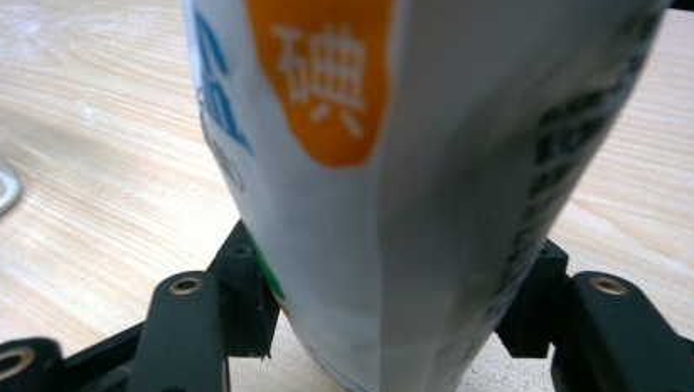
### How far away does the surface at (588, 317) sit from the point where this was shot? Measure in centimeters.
6.1 cm

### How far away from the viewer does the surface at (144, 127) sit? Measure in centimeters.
22.0 cm

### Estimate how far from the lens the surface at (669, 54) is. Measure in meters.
0.298 m

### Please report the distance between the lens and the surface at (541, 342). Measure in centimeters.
7.8 cm

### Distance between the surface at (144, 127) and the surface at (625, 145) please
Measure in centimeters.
28.6 cm

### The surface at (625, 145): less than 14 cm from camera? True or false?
false

